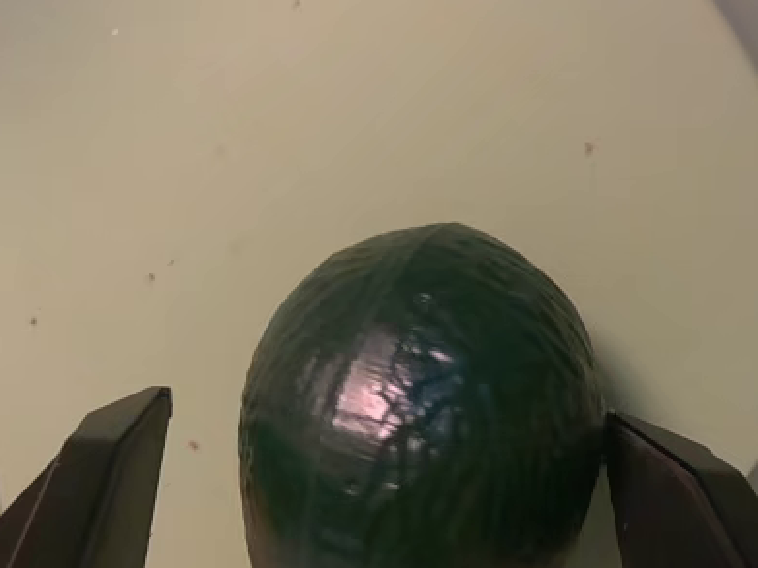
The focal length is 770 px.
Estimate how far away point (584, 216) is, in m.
0.14
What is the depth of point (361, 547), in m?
0.10
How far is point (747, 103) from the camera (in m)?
0.12
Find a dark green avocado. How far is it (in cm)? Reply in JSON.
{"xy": [425, 408], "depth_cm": 9.6}
